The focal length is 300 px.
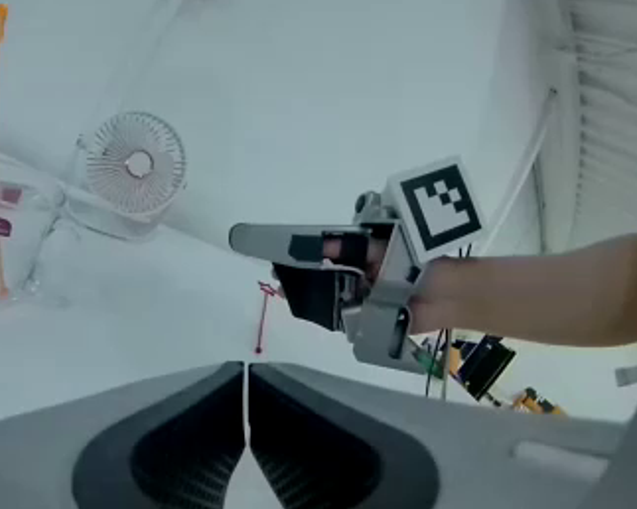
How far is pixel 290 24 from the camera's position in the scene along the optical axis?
53.8 centimetres

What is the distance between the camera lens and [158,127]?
354mm

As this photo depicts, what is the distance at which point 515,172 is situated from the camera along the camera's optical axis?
1.76m

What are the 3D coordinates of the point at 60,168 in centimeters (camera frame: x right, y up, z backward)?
(-46.8, 15.2, -40.1)

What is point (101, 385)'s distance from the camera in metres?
0.18

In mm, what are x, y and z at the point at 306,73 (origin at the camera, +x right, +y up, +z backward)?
(-12, 414, -619)

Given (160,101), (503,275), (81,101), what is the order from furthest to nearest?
(160,101) → (81,101) → (503,275)

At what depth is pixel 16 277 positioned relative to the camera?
0.15 meters

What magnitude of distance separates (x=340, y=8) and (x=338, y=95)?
21.3cm

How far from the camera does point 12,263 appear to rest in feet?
0.45

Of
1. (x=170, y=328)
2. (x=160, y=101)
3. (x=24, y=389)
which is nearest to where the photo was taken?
(x=24, y=389)

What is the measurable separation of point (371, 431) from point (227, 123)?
0.62 meters

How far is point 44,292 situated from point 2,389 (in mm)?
112

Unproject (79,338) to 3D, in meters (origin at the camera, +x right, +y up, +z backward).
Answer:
(-0.191, -0.076, -0.193)

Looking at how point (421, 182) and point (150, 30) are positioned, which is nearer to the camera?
point (421, 182)

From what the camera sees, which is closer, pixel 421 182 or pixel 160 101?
pixel 421 182

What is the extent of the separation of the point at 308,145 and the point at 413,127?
1.373 ft

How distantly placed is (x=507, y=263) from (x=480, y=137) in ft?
4.20

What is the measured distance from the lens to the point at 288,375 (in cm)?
9.9

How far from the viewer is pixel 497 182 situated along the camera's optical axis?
1.61m

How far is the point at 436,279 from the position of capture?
23.0 cm

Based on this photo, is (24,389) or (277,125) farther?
(277,125)

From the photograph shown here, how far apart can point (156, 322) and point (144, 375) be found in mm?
80
